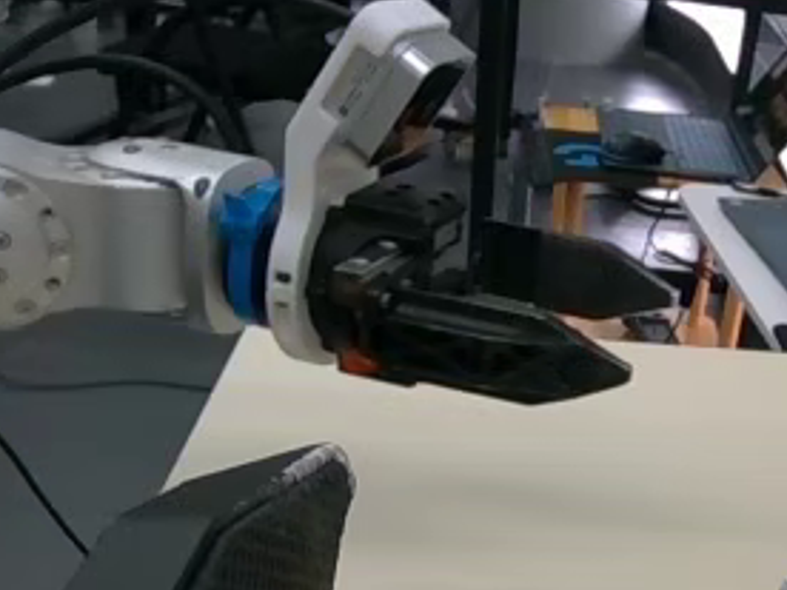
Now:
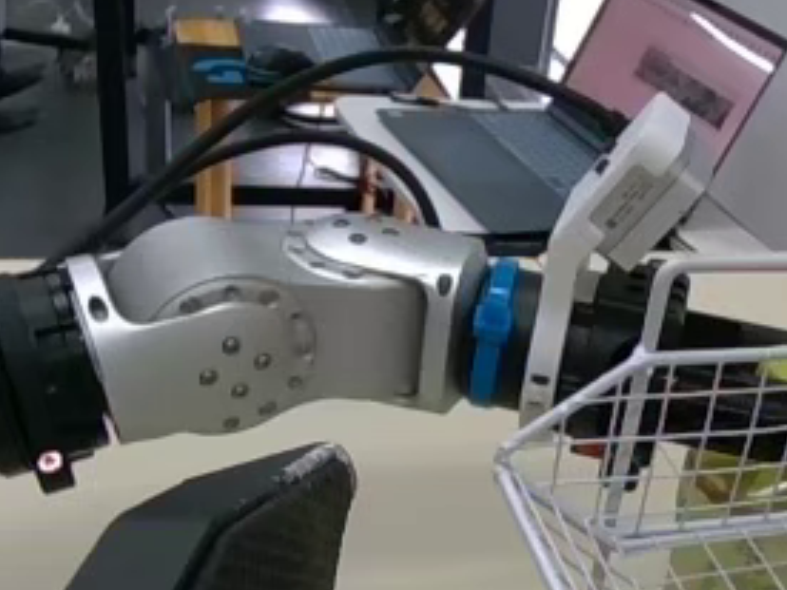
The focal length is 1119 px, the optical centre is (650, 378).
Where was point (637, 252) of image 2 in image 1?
moved
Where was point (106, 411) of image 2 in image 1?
moved
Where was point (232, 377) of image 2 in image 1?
moved
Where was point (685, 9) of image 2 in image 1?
out of view
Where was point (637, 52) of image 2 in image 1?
out of view
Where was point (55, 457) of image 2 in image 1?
moved
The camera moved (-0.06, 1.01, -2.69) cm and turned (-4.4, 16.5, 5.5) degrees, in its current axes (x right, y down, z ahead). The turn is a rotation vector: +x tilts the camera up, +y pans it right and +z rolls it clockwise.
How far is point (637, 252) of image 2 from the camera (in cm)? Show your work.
In image 1: it moved, so can't triangulate
Depth ≈ 33.6 cm
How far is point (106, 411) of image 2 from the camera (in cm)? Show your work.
In image 1: it moved, so can't triangulate
Depth ≈ 32.4 cm
